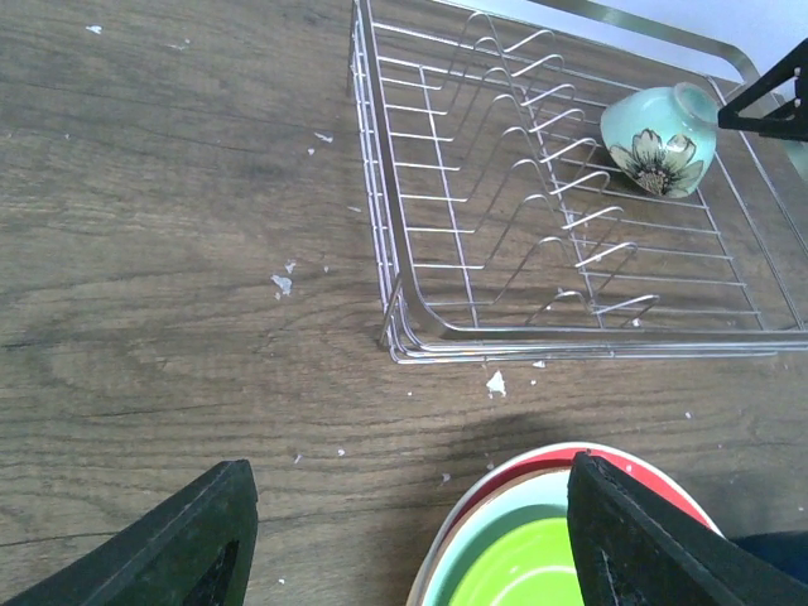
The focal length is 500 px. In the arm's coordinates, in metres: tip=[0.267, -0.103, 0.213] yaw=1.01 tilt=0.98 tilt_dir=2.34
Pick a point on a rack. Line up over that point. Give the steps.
Rack: pixel (520, 251)
Where the gripper would land: (283, 546)
Offset right in the image: about 0.170 m
Offset up in the image: about 0.227 m
Image right, in the arm's axes = (cos(yaw), sin(yaw)) = (cos(1.01), sin(1.01)) = (0.532, 0.847)
Image up, in the arm's axes = (-sin(yaw), cos(yaw)) = (-0.847, 0.532)
Move = offset right * image right + offset up * image up = 0.170 * (0.532, 0.847) + 0.227 * (-0.847, 0.532) = (-0.102, 0.265) m
Target = tip + move = (0.267, -0.103) + (-0.102, 0.265) = (0.165, 0.162) m
Distance to move = sqrt((-0.102)^2 + 0.265^2) = 0.284 m
Lined up before moving (within 0.02 m)? 0.284 >= 0.02, so no
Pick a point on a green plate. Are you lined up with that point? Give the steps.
Green plate: pixel (528, 567)
Where the gripper would land: (283, 546)
Offset right in the image: about 0.117 m
Offset up in the image: about -0.011 m
Image right, in the arm's axes = (cos(yaw), sin(yaw)) = (cos(1.01), sin(1.01)) = (0.532, 0.847)
Image up, in the arm's axes = (-sin(yaw), cos(yaw)) = (-0.847, 0.532)
Move = offset right * image right + offset up * image up = 0.117 * (0.532, 0.847) + (-0.011) * (-0.847, 0.532) = (0.072, 0.093) m
Target = tip + move = (0.267, -0.103) + (0.072, 0.093) = (0.339, -0.010) m
Distance to move = sqrt(0.072^2 + 0.093^2) = 0.118 m
Lined up (within 0.02 m)? 0.118 >= 0.02, so no
